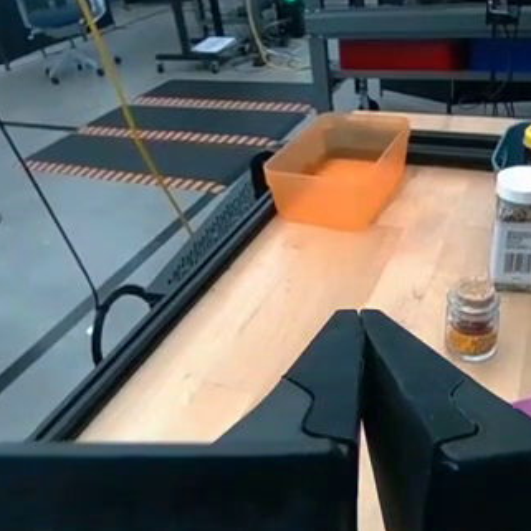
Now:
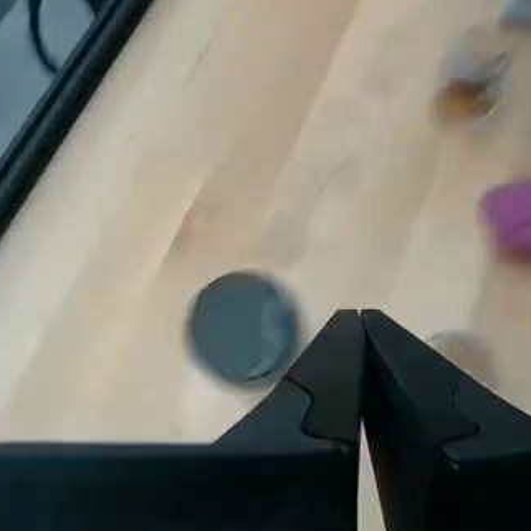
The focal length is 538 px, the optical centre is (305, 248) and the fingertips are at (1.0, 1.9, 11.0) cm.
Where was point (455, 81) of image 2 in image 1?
[463, 322]
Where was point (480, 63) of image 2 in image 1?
[476, 303]
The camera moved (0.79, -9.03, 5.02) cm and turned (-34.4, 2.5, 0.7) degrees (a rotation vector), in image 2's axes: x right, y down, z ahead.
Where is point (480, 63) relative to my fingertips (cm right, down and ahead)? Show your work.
Match in image 1: (476, 303)
Lens distortion: small
Without the rotation = (476, 303) rotated by (34.4, -2.5, -0.7) degrees = (469, -46)
Disparity in y = -46 - 63 = -109 px
Pixels from centre = -46 - 248 = -294 px
Depth = (focal length × move down - pixels from centre × move ahead) / disparity = (538 × (-9.03) - (-294) × 5.02) / (-109) = (-4858.14 - (-1475.88)) / (-109) = -3382.26 / (-109) = 31.0 cm
Right of the camera = (x - centre x) × depth / focal length = (480 - 305) × 31.0 / 538 = 10.1 cm
Down from the camera = (y - centre y) × depth / focal length = (63 - 248) × 31.0 / 538 = -10.7 cm
From the fingertips = (right, down, depth) - fingertips = (10.1, -10.7, 31.0) - (1.0, 1.9, 11.0) = (9.1, -12.6, 20.0) cm
Between the fingers? no
